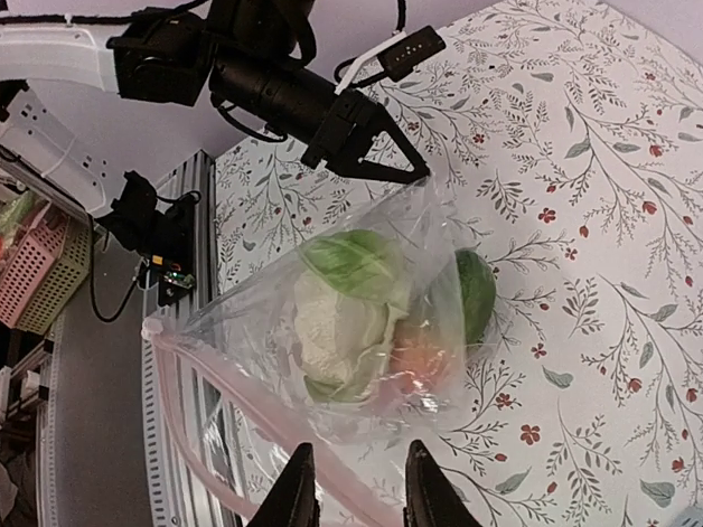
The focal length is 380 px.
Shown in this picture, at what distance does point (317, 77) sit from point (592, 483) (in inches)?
15.16

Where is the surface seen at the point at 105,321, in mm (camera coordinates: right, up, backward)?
(-441, -105, -583)

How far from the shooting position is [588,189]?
1.039 feet

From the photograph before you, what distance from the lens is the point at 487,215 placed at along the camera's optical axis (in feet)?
1.169

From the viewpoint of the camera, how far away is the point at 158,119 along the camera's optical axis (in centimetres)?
60.2

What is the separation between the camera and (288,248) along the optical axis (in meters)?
0.453

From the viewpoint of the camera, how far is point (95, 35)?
0.218m

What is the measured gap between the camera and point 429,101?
18.18 inches

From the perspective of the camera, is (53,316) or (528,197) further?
(53,316)

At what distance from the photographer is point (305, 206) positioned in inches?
18.61

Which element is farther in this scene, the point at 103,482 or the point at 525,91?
the point at 103,482

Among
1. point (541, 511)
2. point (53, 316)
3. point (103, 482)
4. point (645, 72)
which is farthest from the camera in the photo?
point (53, 316)

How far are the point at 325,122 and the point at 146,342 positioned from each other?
0.434 m

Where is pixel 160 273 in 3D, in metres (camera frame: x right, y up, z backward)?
(-0.275, -0.015, -0.505)

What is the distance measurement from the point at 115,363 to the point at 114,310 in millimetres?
106

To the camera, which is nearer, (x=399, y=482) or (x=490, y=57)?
(x=399, y=482)

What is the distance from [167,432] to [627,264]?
536 millimetres

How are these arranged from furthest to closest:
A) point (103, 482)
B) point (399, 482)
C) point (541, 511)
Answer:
point (103, 482) → point (399, 482) → point (541, 511)

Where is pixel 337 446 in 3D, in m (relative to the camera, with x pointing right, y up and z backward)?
(-0.013, -0.162, -0.311)

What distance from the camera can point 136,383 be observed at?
47.7 cm

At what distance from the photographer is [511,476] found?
0.247 metres

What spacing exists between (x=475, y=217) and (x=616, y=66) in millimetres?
292

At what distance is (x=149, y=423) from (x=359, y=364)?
362 mm
